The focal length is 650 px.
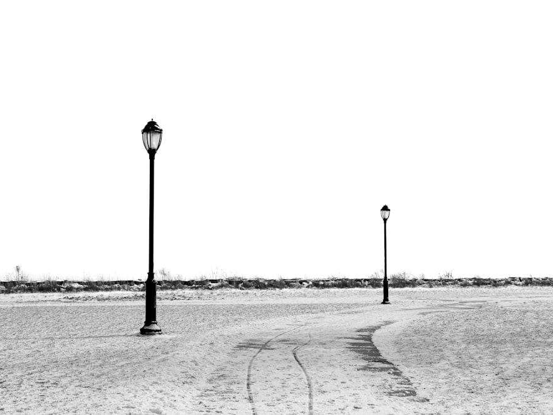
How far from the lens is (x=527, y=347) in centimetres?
1215

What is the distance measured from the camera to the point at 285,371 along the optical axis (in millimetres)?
9385

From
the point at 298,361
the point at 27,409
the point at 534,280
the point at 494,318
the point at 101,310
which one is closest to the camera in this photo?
the point at 27,409

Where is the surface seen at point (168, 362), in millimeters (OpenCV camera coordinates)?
(-1634, 2352, 9792)

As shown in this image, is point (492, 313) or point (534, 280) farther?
point (534, 280)

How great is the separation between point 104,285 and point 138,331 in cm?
2539

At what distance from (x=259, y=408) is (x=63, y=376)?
10.3 feet

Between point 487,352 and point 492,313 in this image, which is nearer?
point 487,352

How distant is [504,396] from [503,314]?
12693 mm

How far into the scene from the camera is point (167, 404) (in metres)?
7.11

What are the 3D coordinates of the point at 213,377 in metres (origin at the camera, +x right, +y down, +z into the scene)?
(-0.87, 2.35, 8.91)

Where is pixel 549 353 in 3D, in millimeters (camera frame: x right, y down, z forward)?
(4769, 2554, 11352)

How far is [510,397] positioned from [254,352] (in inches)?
192

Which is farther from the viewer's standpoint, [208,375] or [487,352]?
[487,352]

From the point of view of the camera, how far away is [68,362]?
992 centimetres

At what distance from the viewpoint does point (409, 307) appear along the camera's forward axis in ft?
78.8

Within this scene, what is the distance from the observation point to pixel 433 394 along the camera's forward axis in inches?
313

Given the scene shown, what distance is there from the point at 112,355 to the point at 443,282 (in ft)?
120

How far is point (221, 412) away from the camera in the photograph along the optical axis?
22.5 ft

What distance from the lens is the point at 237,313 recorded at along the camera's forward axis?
66.3 ft

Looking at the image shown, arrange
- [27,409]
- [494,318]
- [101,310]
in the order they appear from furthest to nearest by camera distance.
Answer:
[101,310], [494,318], [27,409]

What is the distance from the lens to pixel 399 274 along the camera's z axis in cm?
4659

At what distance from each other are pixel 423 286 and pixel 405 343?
30726 mm
